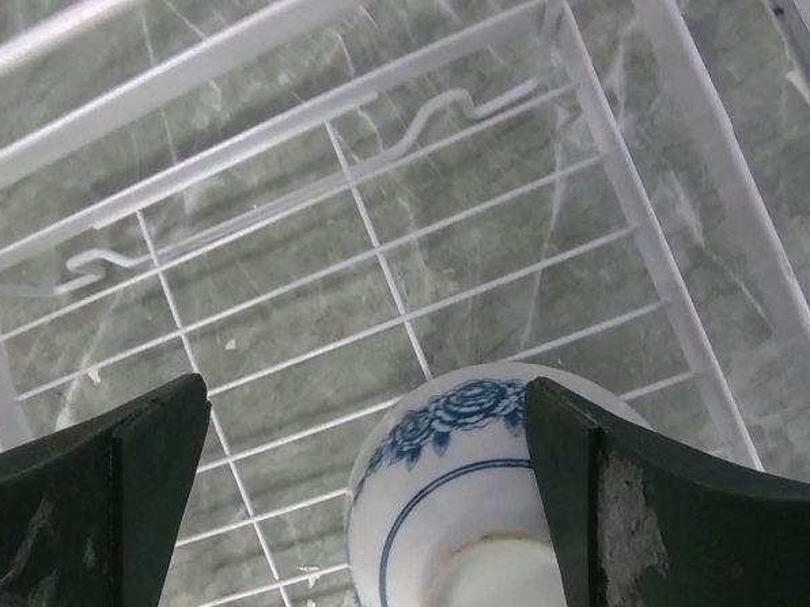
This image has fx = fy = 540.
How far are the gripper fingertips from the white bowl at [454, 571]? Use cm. Approx. 5.2 centimetres.
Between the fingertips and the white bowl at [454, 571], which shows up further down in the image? The white bowl at [454, 571].
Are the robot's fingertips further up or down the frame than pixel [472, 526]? Up.
